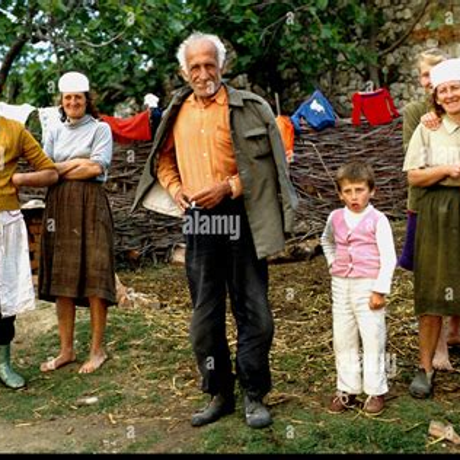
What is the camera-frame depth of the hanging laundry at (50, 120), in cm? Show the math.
Edges: (38, 108), (43, 136)
Physical size across the view ≈ 21.7 cm
Size in the image = sqrt((43 - 38)^2 + (136 - 108)^2) = 28 px
Focal length ≈ 710 px
Distance = focal length * physical size / size in the image = 710 * 21.7 / 28 = 550.2 cm
